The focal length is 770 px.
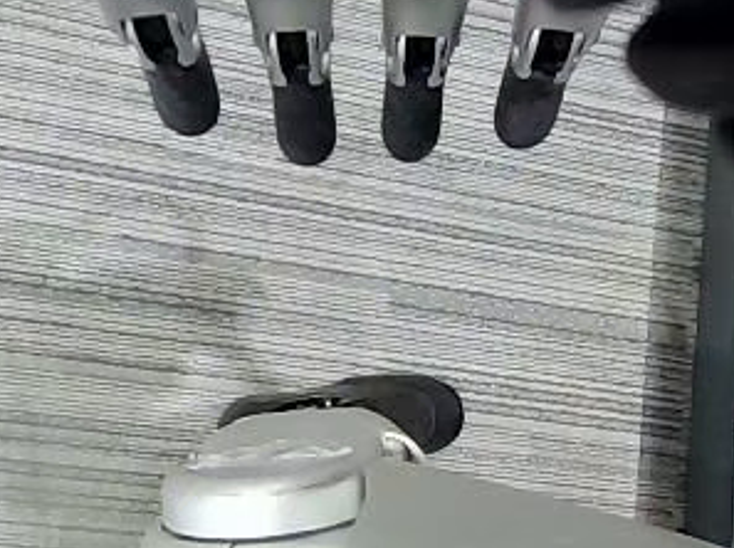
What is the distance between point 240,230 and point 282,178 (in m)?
0.048

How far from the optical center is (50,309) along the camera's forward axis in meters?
0.524

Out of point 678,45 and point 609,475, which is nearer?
point 678,45

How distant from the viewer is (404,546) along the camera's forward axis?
166mm

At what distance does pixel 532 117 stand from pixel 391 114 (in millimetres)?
33

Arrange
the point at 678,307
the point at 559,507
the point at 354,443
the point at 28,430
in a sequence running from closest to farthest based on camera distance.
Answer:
1. the point at 559,507
2. the point at 354,443
3. the point at 28,430
4. the point at 678,307

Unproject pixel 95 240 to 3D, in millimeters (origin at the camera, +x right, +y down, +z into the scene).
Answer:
(-188, -23, 530)

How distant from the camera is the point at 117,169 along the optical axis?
53.4cm

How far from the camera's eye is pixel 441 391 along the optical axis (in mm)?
556

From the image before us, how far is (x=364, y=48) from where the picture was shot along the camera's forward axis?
56.7 cm

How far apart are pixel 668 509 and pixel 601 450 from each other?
0.215 feet

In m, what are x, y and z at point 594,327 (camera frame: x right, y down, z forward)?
(0.171, 0.040, 0.589)

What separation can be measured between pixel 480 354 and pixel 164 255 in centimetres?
23.9

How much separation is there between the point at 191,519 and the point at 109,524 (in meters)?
0.307

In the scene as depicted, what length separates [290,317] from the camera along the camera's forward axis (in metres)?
0.551

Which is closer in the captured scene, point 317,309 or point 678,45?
point 678,45

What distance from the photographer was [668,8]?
0.069 meters

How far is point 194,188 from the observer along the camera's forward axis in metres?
0.542

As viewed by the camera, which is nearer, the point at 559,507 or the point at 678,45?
the point at 678,45

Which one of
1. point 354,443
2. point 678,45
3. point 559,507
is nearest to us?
point 678,45

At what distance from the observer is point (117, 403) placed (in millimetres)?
530

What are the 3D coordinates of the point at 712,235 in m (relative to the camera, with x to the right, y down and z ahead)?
(0.255, -0.029, 0.577)

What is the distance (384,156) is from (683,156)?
24.0 centimetres
